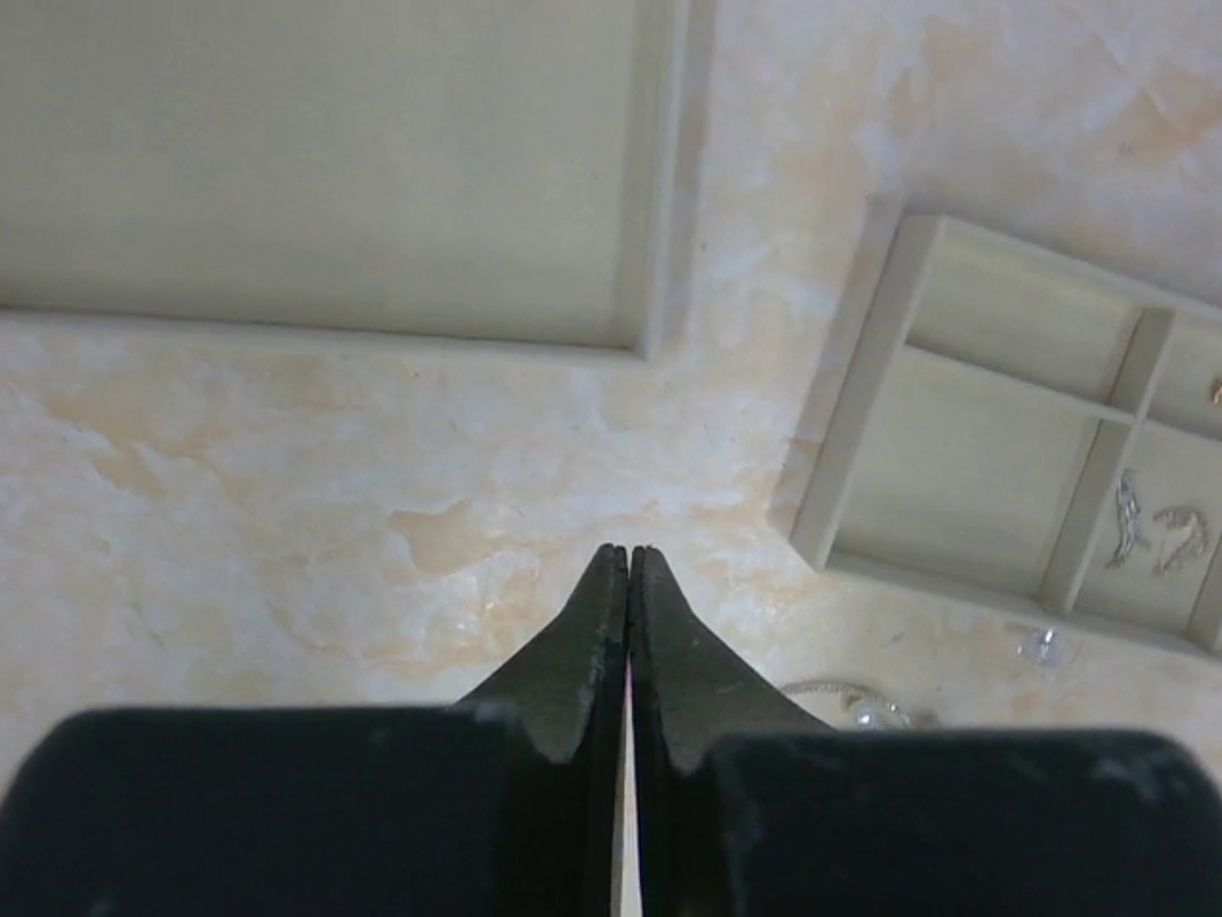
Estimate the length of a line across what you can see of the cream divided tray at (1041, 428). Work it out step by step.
True size ~ 13.6 cm
Edge pixels: (1061, 626), (1172, 294)
Apparent size = sqrt((1172 - 1061)**2 + (626 - 294)**2) = 350 px
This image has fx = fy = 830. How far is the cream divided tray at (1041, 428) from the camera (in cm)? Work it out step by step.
Distance from the camera = focal length * true size / apparent size = 830 * 13.6 / 350 = 32.3 cm
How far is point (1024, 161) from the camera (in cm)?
30.4
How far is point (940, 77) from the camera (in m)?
0.293
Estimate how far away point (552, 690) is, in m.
0.082
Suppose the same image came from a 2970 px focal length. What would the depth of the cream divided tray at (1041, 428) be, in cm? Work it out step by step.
Distance from the camera = focal length * true size / apparent size = 2970 * 13.6 / 350 = 115.4 cm
